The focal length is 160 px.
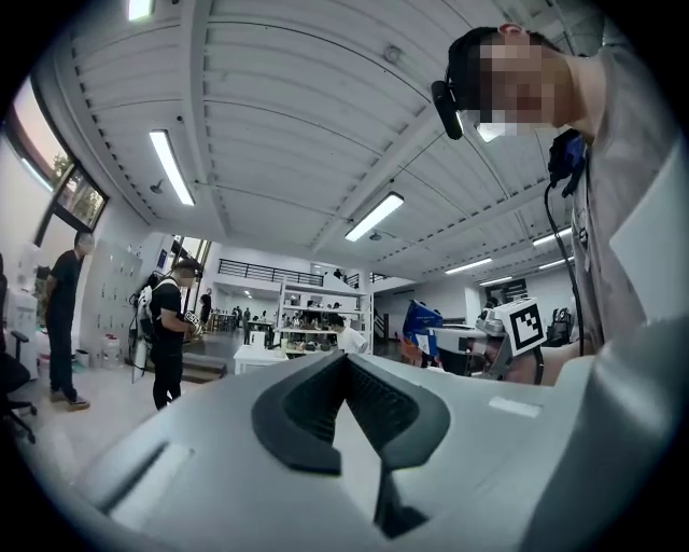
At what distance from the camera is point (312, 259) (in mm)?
3861

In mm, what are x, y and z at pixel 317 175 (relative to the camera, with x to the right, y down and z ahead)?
(-314, -1201, 1847)

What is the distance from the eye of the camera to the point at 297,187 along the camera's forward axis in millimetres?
2044

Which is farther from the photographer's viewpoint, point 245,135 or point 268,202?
point 268,202

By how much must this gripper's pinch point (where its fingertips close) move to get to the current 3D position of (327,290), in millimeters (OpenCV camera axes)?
(-303, 338, 3186)

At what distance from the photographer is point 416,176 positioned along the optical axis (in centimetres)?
174.7

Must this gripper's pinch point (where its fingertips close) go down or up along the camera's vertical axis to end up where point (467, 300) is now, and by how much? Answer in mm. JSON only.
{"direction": "down", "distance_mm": 833}

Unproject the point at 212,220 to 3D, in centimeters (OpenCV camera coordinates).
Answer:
(-261.1, -102.7, 269.5)

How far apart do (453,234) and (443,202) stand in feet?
2.815

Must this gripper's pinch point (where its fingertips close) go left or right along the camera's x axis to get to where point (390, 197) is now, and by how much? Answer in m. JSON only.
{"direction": "right", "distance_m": 0.523}

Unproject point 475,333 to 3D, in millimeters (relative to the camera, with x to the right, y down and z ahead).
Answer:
(177, 83, 174)

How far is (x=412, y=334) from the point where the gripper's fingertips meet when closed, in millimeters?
163

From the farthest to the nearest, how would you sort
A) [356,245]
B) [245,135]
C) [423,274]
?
[423,274] > [356,245] > [245,135]

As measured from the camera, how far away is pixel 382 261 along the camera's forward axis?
4560mm

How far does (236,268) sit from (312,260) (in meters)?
2.379

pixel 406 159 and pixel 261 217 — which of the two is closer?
pixel 406 159

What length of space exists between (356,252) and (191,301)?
201.31 inches

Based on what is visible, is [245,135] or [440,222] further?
[440,222]

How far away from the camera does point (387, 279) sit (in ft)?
16.605

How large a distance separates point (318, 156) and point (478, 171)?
1957mm

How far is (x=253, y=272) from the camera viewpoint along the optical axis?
432.9 centimetres

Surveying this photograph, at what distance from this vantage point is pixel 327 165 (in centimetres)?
170.4

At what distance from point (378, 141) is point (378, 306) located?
16.726ft

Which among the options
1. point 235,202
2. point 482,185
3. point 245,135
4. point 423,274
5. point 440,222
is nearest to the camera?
point 245,135

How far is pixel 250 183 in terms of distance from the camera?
1921 mm

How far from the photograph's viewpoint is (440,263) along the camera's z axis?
4328 mm

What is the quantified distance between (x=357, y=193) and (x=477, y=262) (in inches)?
128.88
